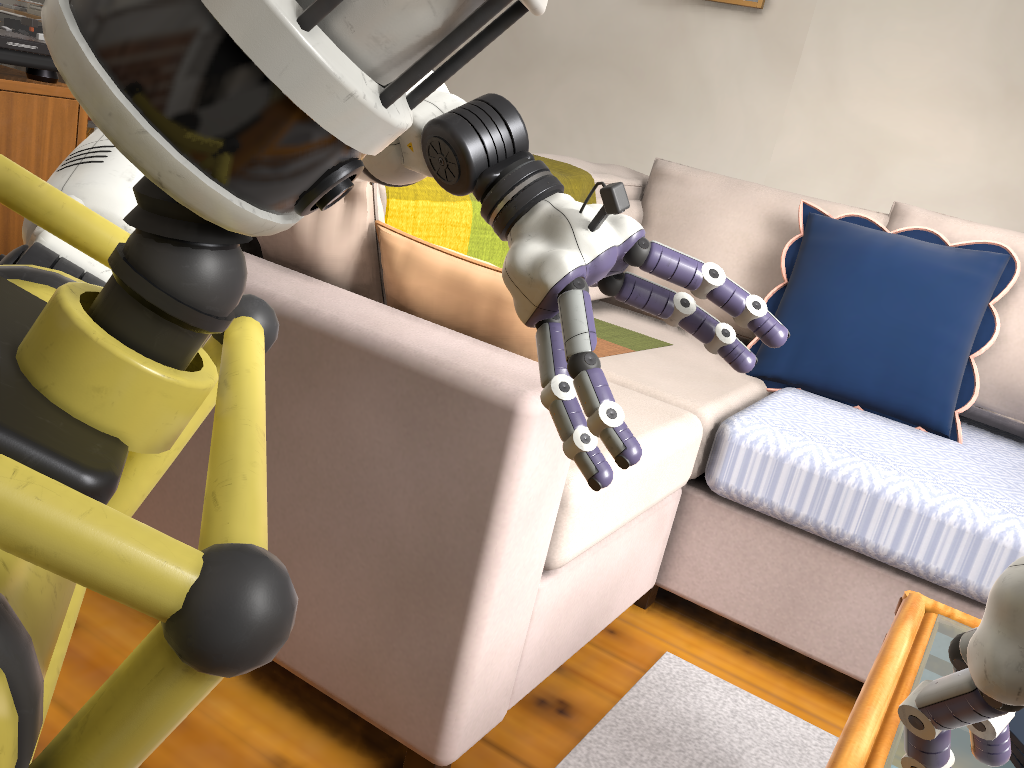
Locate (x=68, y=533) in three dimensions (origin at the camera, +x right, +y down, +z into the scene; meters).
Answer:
(-0.168, 0.057, 0.353)

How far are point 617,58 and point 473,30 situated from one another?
2.601 metres

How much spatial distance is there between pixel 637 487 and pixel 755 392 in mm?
638

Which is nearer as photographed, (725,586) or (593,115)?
(725,586)

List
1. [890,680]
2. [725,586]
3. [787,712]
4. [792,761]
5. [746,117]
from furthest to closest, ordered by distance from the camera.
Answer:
[746,117]
[725,586]
[787,712]
[792,761]
[890,680]

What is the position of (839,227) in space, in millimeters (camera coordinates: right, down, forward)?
(747, -357, 2124)

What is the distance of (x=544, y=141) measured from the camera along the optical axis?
10.082 ft

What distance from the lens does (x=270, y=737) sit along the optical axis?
133.9 centimetres

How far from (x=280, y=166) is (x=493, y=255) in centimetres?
139.2

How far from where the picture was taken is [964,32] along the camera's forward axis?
2410 millimetres

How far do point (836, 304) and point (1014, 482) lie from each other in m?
0.520

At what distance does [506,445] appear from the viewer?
110.6 cm

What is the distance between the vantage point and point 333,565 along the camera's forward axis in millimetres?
1279

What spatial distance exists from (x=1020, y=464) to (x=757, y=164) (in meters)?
1.220

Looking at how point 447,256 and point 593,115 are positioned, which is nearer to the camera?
point 447,256

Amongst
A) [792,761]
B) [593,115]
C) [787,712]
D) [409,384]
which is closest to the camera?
[409,384]

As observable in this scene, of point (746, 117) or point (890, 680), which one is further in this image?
point (746, 117)

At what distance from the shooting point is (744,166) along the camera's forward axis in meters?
2.749

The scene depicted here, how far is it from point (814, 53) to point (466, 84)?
3.829 feet

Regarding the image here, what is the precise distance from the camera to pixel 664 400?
1.801 meters

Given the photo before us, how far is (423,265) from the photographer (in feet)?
4.356

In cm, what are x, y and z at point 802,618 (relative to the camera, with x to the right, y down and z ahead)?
(54.1, 43.7, 173.3)

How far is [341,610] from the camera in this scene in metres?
1.284
